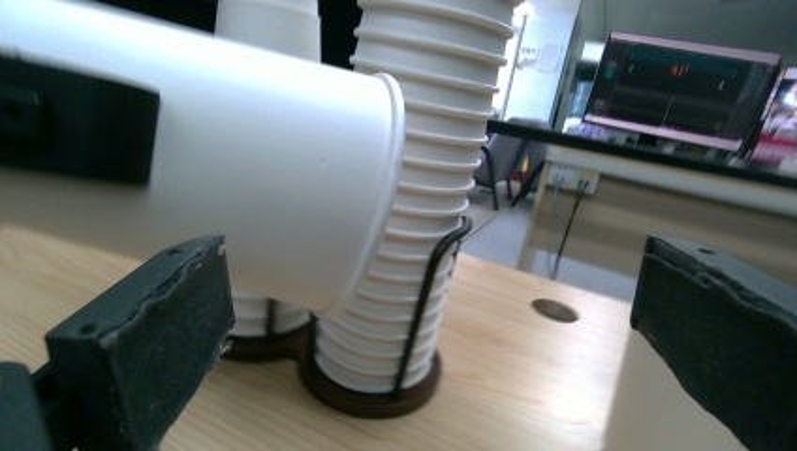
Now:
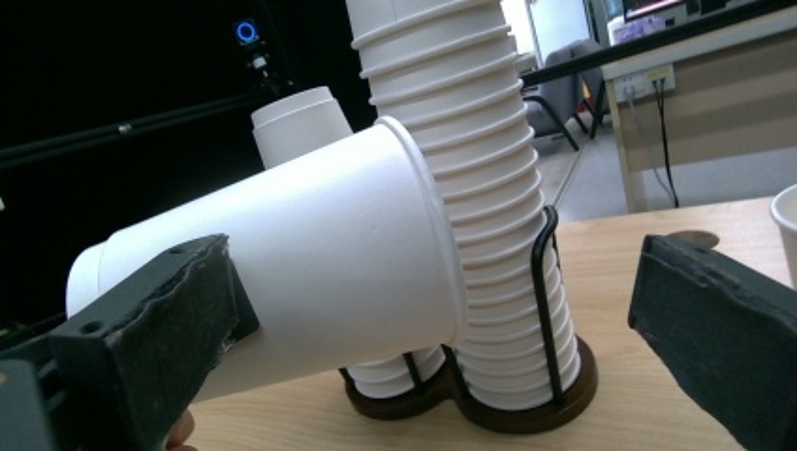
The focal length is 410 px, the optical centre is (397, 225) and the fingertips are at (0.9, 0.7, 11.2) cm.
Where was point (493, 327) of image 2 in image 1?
[369, 302]
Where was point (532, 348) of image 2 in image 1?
[394, 337]
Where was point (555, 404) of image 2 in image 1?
[390, 397]
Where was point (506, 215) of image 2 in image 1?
[429, 199]
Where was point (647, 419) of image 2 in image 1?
[462, 438]
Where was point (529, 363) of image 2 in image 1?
[384, 349]
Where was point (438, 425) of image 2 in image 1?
[270, 379]
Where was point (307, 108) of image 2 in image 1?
[288, 7]
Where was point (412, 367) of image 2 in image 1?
[270, 314]
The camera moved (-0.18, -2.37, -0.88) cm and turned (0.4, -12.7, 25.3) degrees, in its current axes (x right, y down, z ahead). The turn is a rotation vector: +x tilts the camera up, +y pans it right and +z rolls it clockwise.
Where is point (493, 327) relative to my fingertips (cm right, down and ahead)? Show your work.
Match in image 1: (369, 302)
Lens distortion: small
Corrected for the turn = (369, 302) rotated by (-0.4, 12.7, -25.3) degrees = (495, 291)
Parallax in y = 291 − 327 = -36 px
Pixels from centre = 291 − 225 = 66 px
Depth = (focal length × move down − pixels from centre × move ahead) ÷ parallax = (410 × (-2.37) − 66 × (-0.88)) ÷ (-36) = (-971.7 − (-58.08)) ÷ (-36) = -913.62 ÷ (-36) = 25.4 cm
Right of the camera = (x − centre x) × depth ÷ focal length = (493 − 397) × 25.4 ÷ 410 = 5.9 cm
Down from the camera = (y − centre y) × depth ÷ focal length = (327 − 225) × 25.4 ÷ 410 = 6.3 cm
From the fingertips = (right, down, depth) − fingertips = (5.9, 6.3, 25.4) − (0.9, 0.7, 11.2) = (5.0, 5.6, 14.2) cm
Is that point where the fingertips would close? no
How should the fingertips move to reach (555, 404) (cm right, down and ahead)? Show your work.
Match in image 1: (390, 397)
Lens distortion: small
Corrected for the turn = (390, 397) rotated by (-0.4, 12.7, -25.3) degrees = (558, 373)
Parallax in y = 373 − 404 = -31 px
Pixels from centre = 373 − 225 = 148 px
Depth = (focal length × move down − pixels from centre × move ahead) ÷ parallax = (410 × (-2.37) − 148 × (-0.88)) ÷ (-31) = (-971.7 − (-130.24)) ÷ (-31) = -841.46 ÷ (-31) = 27.1 cm
Right of the camera ≈ 10.6 cm
Down from the camera ≈ 12.0 cm
From the fingertips = (right, down, depth) − fingertips = (10.6, 12.0, 27.1) − (0.9, 0.7, 11.2) = (9.7, 11.3, 15.9) cm
Is that point where the fingertips would close? no
